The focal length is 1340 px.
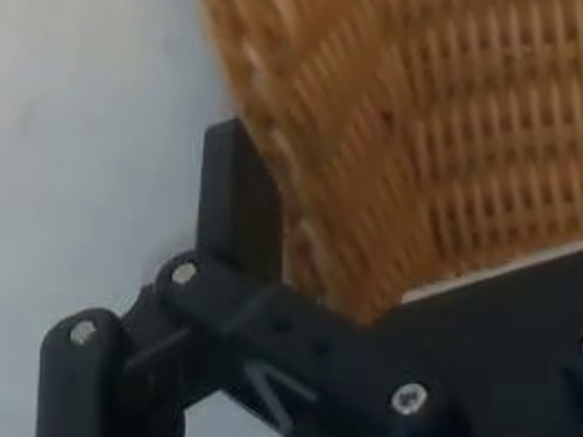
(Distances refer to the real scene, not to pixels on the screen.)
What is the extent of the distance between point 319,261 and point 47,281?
12.4 centimetres

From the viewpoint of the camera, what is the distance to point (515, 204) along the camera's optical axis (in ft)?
1.241

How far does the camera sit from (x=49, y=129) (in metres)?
0.394

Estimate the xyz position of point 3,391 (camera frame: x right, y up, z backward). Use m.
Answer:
(-0.098, -0.059, -0.454)

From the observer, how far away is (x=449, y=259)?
0.392 metres

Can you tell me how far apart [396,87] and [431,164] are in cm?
2.8

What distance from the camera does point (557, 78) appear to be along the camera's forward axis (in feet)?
1.169

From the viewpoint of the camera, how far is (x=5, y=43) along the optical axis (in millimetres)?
380

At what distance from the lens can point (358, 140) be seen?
13.62 inches

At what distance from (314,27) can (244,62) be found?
24 millimetres

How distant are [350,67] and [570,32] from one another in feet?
0.194

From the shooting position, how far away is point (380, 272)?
366mm

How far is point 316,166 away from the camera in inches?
12.97

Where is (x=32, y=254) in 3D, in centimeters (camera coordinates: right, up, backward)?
(-8.1, -1.1, -42.1)

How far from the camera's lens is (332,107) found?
13.12 inches

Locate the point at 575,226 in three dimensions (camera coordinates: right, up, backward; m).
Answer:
(0.080, -0.002, -0.381)

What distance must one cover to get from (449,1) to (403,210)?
0.200 ft
